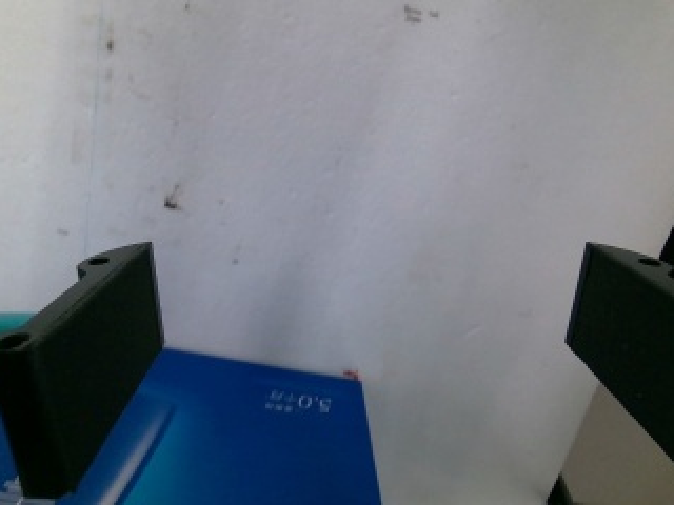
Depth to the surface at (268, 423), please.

Estimated at 20.9 cm.

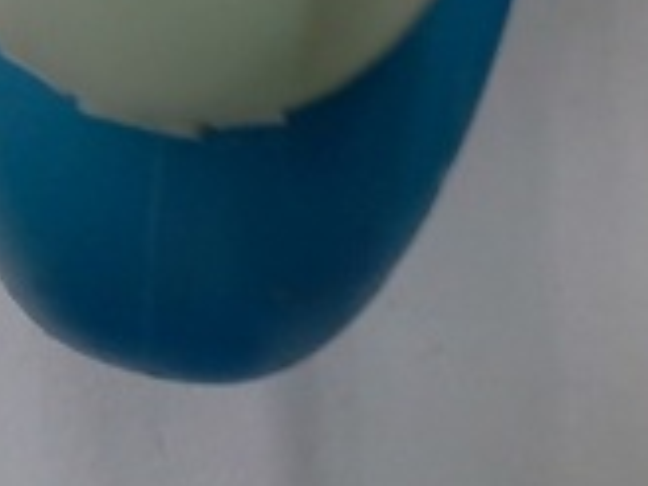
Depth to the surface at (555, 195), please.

Estimated at 27.1 cm.

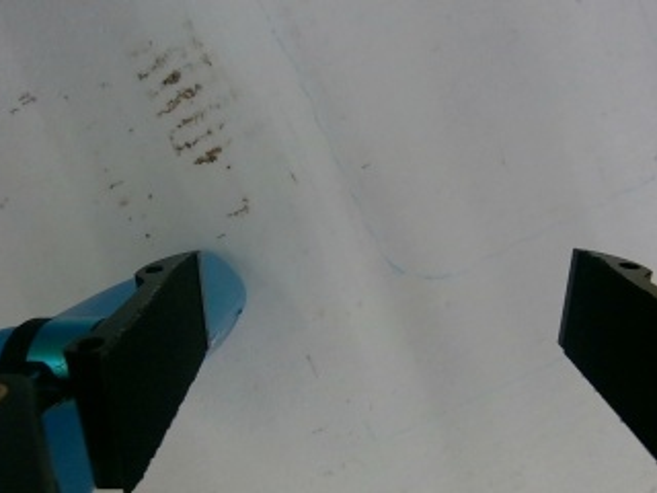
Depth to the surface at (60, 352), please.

Estimated at 7.0 cm.

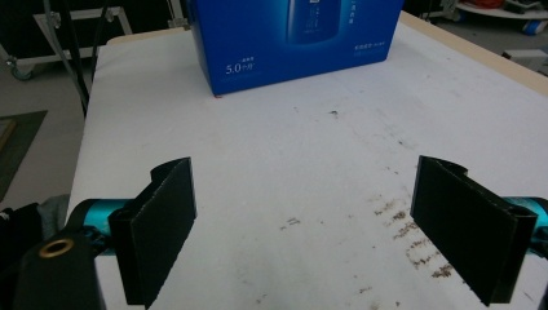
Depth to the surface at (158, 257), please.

Estimated at 7.3 cm.

